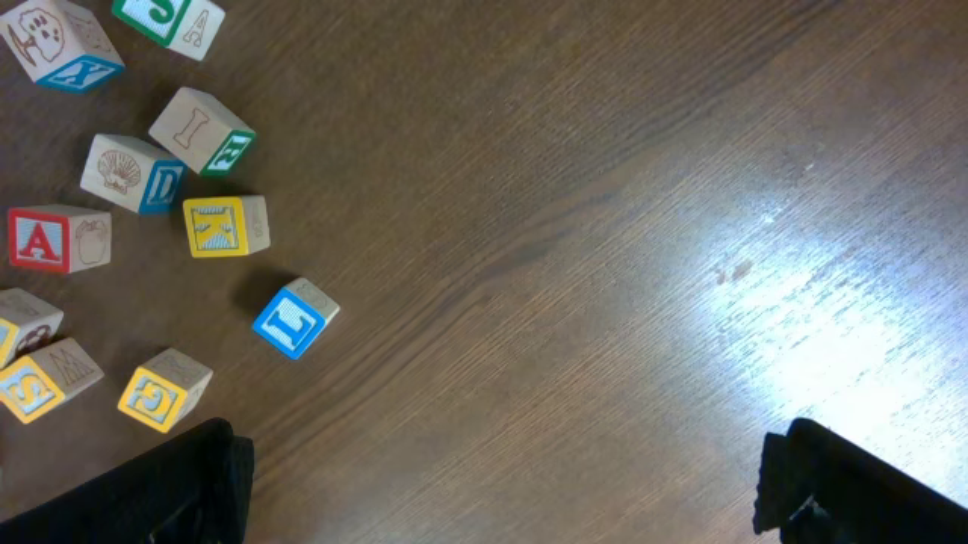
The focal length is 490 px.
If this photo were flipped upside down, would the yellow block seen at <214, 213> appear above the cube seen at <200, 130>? yes
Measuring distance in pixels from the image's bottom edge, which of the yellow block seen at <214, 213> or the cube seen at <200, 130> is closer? the yellow block
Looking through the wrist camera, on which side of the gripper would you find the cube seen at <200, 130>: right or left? left
